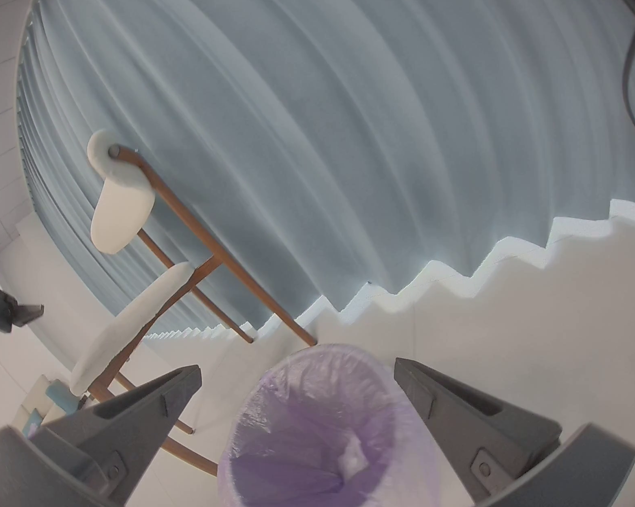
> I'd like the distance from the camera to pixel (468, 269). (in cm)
45.3 cm
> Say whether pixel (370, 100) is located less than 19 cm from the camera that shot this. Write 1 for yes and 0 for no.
0
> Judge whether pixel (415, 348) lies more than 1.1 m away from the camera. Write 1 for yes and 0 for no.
0
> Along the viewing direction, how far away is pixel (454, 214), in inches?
15.8 in
